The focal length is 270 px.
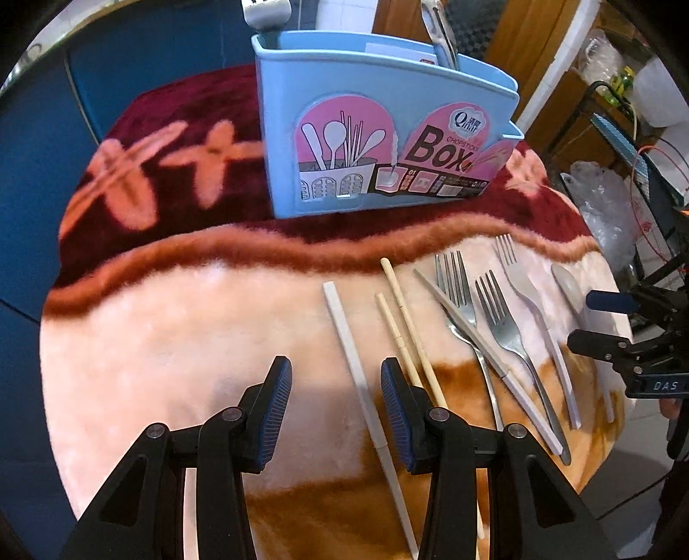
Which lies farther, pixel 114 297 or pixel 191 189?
pixel 191 189

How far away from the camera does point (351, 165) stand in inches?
5.27

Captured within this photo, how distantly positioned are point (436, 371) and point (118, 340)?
0.184 meters

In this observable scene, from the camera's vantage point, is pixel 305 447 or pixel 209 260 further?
pixel 209 260

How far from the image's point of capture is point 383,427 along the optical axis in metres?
0.120

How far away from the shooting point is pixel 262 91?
90 millimetres

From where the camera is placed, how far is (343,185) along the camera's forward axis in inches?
5.78

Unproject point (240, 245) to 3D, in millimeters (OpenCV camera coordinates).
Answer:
(-58, -29, 148)

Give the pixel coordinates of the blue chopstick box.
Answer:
[383,129]

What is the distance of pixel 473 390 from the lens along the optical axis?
13.2 cm

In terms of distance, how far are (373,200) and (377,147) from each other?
4.4 cm

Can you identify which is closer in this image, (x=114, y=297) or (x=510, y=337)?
(x=114, y=297)

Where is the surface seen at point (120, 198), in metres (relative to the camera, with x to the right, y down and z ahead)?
(-0.179, -0.079, 0.152)

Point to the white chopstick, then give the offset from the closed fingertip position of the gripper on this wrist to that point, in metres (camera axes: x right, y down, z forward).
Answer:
[351, 353], offset (0.007, -0.006, 0.000)

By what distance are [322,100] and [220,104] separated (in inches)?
8.20

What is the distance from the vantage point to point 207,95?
0.219 m

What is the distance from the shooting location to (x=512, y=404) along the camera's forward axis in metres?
0.130

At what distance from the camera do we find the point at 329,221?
164 millimetres

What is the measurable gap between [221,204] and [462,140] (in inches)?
6.39
